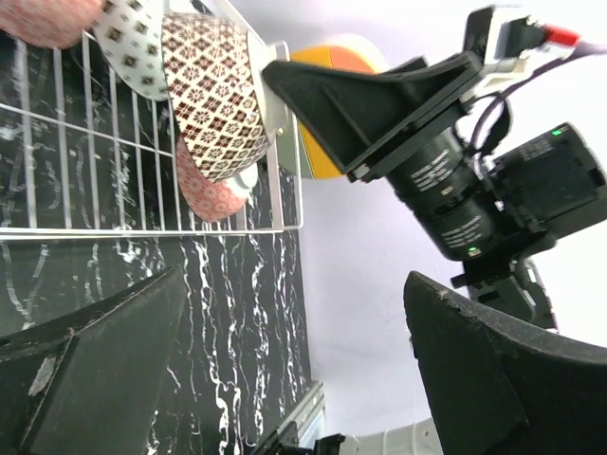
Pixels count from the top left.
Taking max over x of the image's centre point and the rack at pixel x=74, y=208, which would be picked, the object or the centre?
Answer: The centre.
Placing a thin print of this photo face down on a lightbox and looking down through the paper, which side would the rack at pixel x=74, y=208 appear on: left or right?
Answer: Right.
